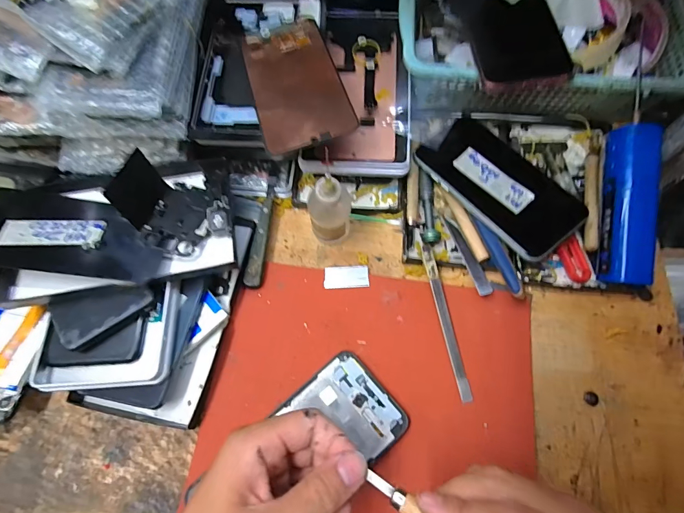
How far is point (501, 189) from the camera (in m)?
0.336
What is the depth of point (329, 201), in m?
0.286
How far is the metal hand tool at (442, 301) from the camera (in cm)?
33.2
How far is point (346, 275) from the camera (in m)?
0.338
